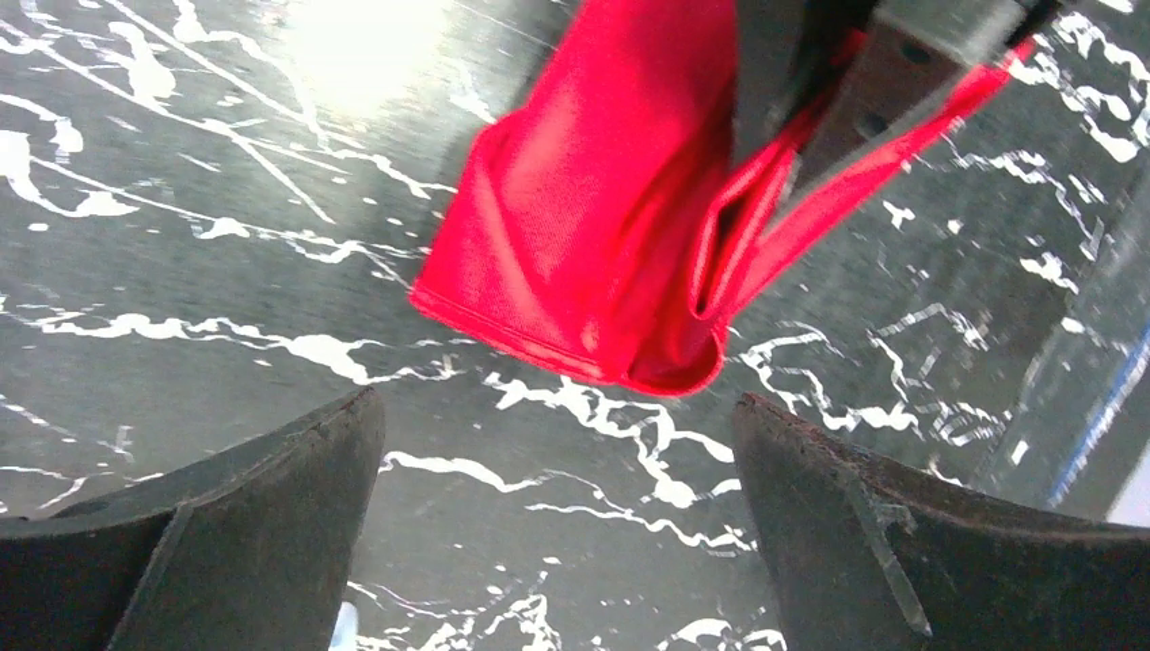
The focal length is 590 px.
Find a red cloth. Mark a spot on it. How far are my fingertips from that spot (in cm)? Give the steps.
Where the fingertips would meet: pixel (555, 401), depth ≈ 14.9 cm
Red cloth: pixel (605, 257), depth ≈ 20.8 cm
Forward = object depth - fingertip depth = 20.8 - 14.9 = 5.9 cm
Right of the fingertips ≈ 1.7 cm
Down from the fingertips ≈ -4.4 cm
Straight-line distance = sqrt(forward^2 + right^2 + down^2) = sqrt(5.9^2 + 1.7^2 + (-4.4)^2) = 7.6 cm
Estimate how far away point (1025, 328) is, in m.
0.302
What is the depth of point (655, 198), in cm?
21.0
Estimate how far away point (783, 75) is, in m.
0.154
